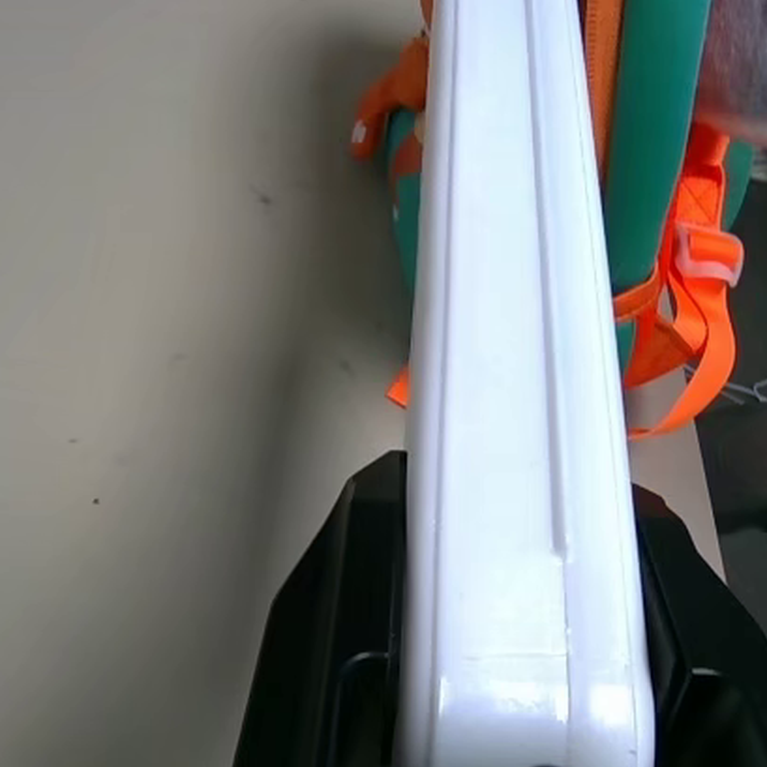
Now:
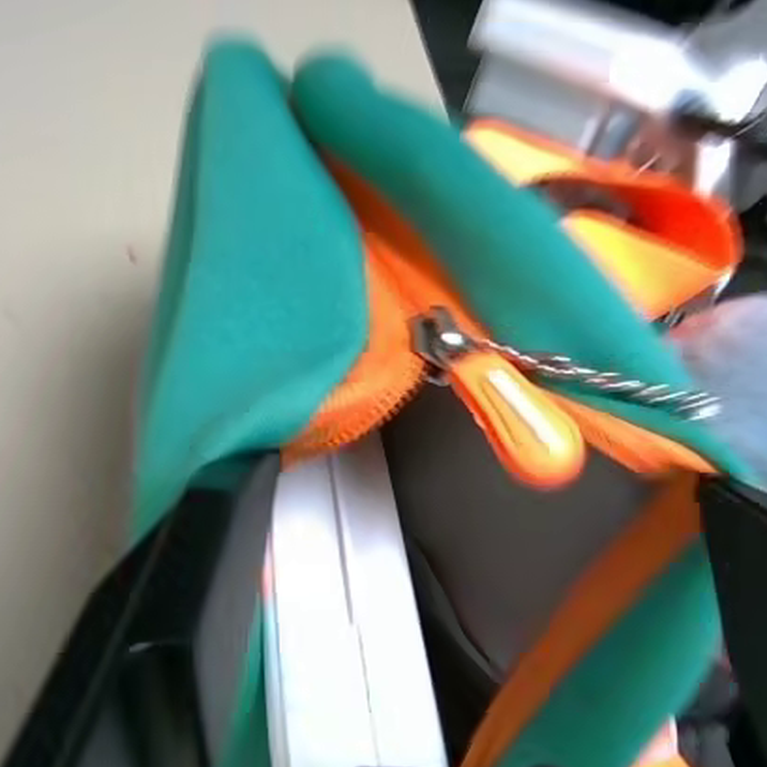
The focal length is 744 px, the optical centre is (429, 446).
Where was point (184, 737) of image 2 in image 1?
on the gripper
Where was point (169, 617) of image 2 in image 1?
on the gripper
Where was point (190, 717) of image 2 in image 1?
on the gripper
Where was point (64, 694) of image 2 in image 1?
on the gripper
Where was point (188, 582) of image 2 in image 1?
on the gripper
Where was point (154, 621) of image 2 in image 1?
on the gripper
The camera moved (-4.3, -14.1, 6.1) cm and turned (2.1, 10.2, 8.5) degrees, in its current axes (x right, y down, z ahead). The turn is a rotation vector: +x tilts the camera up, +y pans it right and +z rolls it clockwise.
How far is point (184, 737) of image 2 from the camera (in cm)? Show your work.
In image 1: it moves with the camera, so can't triangulate
Depth ~ 8.1 cm
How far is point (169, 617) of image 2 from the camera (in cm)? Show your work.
In image 1: it moves with the camera, so can't triangulate
Depth ~ 7.9 cm
